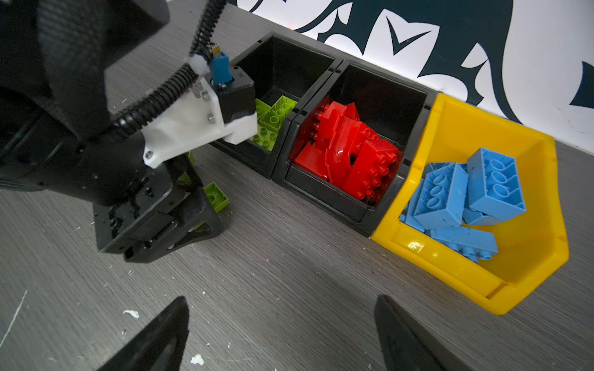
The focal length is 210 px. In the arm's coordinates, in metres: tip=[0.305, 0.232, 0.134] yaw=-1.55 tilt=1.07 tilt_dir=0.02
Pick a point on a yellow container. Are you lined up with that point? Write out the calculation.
Yellow container: pixel (450, 263)
Spot straight below the gripper: (288, 324)
Offset right in the image ≈ 0.142 m
Offset up in the image ≈ 0.040 m
Image right, in the arm's axes = (cos(yaw), sin(yaw)) = (cos(-1.55), sin(-1.55)) = (0.021, -1.000)
Image up, in the arm's axes = (-sin(yaw), cos(yaw)) = (1.000, 0.021)
Move = offset right × image right + offset up × image up = 0.142 × (0.021, -1.000) + 0.040 × (1.000, 0.021) = (0.043, -0.141) m
New position = tip + move = (0.305, 0.232) + (0.043, -0.141) = (0.348, 0.091) m
Length of the move = √(0.043² + (-0.141)²) = 0.147 m
Lined up (within 0.02 m)? 0.147 ≥ 0.02, so no
